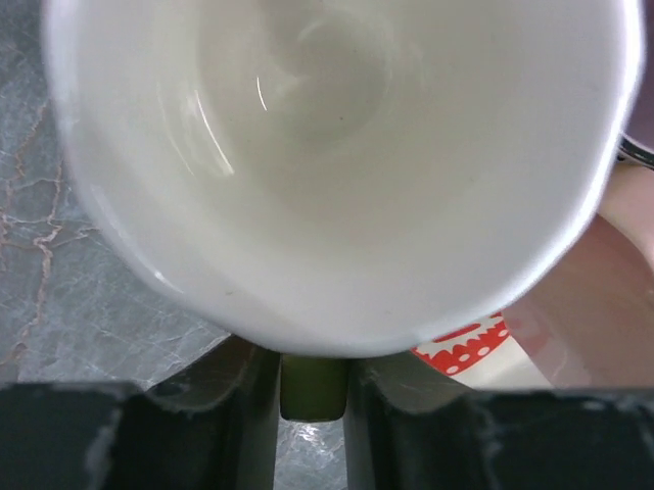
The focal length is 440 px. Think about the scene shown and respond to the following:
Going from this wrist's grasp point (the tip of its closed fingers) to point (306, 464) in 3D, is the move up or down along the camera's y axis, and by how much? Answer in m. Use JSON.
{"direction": "down", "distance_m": 0.110}

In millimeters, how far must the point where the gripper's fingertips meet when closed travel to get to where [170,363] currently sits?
107

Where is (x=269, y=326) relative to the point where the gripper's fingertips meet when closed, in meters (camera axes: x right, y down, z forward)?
(-0.005, -0.003, -0.064)

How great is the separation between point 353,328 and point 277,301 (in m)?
0.02

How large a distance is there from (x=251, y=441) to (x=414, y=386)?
0.03 metres

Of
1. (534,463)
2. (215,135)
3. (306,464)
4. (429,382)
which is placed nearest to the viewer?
(534,463)

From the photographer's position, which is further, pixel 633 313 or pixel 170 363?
pixel 170 363

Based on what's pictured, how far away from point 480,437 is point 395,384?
0.04 m

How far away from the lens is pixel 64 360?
0.682 feet

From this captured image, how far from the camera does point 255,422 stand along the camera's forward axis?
0.09 m

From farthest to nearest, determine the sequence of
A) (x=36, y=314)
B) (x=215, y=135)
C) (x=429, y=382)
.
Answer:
(x=36, y=314) → (x=215, y=135) → (x=429, y=382)

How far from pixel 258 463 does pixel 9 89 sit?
160 millimetres

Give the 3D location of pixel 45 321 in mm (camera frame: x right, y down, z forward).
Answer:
(-130, 35, 198)

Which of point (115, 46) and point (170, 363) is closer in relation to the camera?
point (115, 46)

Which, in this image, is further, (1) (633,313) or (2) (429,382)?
(1) (633,313)

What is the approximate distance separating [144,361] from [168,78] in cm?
15.9

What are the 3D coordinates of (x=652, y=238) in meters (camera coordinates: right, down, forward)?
(0.072, -0.001, 0.099)

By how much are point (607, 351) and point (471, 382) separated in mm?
123

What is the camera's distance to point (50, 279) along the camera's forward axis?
0.19 metres

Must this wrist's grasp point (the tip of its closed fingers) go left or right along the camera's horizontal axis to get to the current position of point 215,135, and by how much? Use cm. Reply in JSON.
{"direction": "left", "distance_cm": 2.3}

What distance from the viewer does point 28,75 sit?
0.515 ft

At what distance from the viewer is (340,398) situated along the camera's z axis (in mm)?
108

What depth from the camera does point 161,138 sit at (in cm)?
9.5

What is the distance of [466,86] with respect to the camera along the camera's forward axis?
0.10 meters

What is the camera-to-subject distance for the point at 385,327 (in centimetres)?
8.8

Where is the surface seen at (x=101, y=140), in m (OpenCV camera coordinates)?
(-0.042, -0.019, 0.080)

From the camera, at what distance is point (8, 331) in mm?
197
